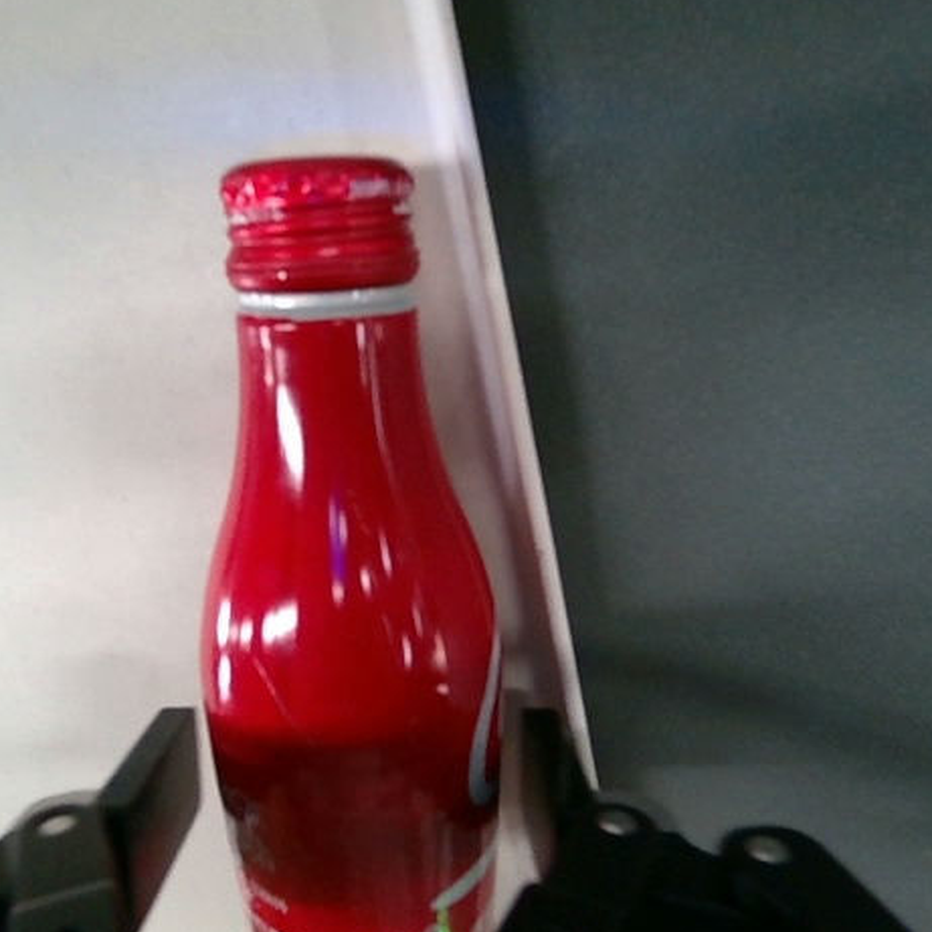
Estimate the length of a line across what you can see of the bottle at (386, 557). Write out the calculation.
True size ≈ 4.5 cm
Endpoints: (213, 557), (482, 557)
Apparent size = 482 - 213 = 269 px
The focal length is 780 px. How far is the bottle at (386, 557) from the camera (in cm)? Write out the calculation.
Depth = focal length · true size / apparent size = 780 · 4.5 / 269 = 13.0 cm
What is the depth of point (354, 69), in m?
0.139
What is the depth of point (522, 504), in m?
0.155
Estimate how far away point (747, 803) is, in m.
0.161
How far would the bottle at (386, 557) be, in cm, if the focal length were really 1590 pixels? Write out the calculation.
Depth = focal length · true size / apparent size = 1590 · 4.5 / 269 = 26.6 cm
